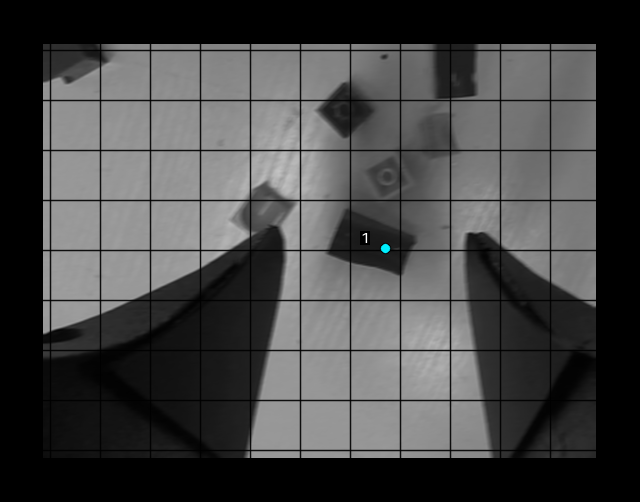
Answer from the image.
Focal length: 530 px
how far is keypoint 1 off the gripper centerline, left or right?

right 0.2 cm

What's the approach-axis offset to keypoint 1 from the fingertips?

3.2 cm

